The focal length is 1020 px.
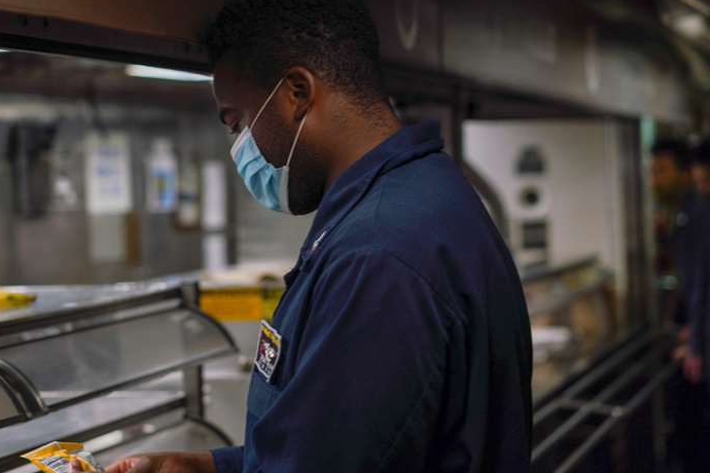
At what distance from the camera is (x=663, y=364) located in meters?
6.62

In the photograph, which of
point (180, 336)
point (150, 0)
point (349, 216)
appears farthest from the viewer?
point (180, 336)

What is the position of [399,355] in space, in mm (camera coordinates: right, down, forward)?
(54, 144, 1246)

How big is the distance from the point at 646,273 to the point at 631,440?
11.0 feet

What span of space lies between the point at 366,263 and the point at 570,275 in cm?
538

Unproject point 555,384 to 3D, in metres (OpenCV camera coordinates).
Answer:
(1.02, 0.75, 5.29)

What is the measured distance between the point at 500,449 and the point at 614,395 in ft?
14.2

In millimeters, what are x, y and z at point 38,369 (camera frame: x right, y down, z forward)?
(-655, 277, 2079)

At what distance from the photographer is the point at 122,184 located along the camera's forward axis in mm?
6466

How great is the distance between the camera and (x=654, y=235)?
29.5ft

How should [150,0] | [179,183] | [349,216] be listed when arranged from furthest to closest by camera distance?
1. [179,183]
2. [150,0]
3. [349,216]

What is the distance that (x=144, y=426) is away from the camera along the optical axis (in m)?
2.70

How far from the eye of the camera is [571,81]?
5.25 metres

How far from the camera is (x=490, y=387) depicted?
4.53 ft

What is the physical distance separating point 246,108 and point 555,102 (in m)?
3.87

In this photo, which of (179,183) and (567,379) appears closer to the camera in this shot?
(567,379)

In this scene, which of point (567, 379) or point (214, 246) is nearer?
point (567, 379)

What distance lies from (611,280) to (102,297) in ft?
17.7

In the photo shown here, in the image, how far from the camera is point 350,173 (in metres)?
1.42

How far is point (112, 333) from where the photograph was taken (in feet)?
8.02

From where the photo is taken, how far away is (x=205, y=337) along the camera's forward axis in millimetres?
2679

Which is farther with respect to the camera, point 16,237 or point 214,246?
point 214,246

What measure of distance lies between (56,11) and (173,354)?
107cm
